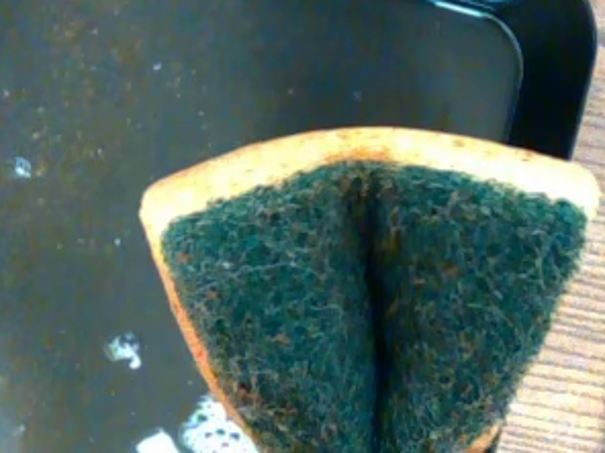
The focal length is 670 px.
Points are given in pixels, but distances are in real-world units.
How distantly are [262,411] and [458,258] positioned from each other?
0.029 m

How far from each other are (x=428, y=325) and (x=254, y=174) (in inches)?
1.06

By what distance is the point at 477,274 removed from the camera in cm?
7.5

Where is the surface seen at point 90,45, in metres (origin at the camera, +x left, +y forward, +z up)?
(0.062, 0.204, 0.053)

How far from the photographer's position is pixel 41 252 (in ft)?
0.682

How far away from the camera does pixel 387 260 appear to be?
3.17 inches

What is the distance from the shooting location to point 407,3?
202 mm

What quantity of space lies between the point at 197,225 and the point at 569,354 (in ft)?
0.571

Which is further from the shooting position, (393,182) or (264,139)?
(264,139)

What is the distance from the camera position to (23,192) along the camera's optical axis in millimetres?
207

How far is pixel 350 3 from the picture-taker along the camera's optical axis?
20.3 cm

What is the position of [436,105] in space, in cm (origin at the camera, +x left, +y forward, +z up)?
(-4.2, 20.4, 3.8)

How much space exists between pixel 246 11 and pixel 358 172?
140 millimetres

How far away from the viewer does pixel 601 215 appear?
0.687ft

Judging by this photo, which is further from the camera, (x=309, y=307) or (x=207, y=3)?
(x=207, y=3)

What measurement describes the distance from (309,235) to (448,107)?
14.1cm

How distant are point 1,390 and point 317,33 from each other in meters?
0.146

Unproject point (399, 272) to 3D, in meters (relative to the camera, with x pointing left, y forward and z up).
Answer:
(-0.012, 0.080, -0.006)

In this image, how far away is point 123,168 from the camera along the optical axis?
0.206m

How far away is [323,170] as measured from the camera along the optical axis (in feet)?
0.254
